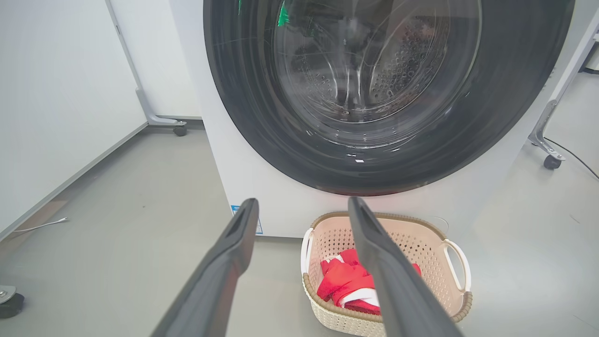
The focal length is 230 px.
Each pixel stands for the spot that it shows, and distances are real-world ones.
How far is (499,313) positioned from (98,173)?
4.172 ft

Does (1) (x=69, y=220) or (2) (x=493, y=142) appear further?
(1) (x=69, y=220)

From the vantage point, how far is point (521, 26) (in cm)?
25.5

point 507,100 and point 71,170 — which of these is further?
point 71,170

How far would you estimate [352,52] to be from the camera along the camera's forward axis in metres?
0.355

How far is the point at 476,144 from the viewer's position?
1.104ft

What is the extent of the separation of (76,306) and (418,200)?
0.754 metres

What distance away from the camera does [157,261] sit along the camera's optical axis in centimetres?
55.5

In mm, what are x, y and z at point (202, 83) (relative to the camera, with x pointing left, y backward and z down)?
(156, -367, -134)

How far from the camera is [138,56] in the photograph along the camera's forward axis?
3.193 feet

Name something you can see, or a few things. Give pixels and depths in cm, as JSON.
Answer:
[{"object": "washing machine door", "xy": [262, 117], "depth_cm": 37.1}]

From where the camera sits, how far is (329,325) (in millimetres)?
365

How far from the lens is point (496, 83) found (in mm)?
296

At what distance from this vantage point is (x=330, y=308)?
0.325 metres

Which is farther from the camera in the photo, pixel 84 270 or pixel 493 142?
pixel 84 270

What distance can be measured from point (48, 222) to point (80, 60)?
552 millimetres

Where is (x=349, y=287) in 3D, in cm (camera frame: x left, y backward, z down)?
(-8.3, -38.4, 20.2)

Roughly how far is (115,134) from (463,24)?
1.179 meters
